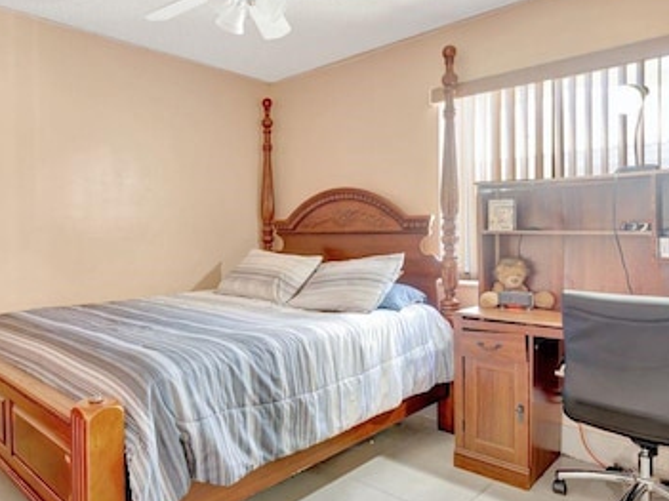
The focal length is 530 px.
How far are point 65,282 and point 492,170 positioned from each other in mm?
2745

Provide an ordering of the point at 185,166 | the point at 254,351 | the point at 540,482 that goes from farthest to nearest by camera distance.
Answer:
the point at 185,166 → the point at 540,482 → the point at 254,351

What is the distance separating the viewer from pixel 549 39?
10.1ft

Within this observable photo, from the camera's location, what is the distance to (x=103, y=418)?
149 cm

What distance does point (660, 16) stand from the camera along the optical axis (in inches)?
109

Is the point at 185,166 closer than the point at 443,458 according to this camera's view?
No

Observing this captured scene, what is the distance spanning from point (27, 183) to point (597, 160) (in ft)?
10.5

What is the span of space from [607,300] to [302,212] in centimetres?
242

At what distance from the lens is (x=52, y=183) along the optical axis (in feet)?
9.99

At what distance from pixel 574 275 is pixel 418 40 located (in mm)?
1774

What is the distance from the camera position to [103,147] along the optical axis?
332 centimetres

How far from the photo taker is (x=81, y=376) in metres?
1.79

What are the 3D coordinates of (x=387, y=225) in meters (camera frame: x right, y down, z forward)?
(0.34, -0.18, 3.73)

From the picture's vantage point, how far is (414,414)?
11.2ft

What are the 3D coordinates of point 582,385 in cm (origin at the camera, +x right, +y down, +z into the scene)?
(100, 55, 239)

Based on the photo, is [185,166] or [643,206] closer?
[643,206]

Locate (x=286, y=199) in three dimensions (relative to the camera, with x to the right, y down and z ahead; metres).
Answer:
(-0.43, -0.44, 4.44)

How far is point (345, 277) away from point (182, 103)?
1.85m

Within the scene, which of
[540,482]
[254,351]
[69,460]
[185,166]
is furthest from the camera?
[185,166]

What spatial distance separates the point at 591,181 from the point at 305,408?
1814mm

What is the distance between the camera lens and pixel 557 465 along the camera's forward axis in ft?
9.76

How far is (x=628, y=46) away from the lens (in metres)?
2.82

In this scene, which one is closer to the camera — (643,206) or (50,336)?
(50,336)
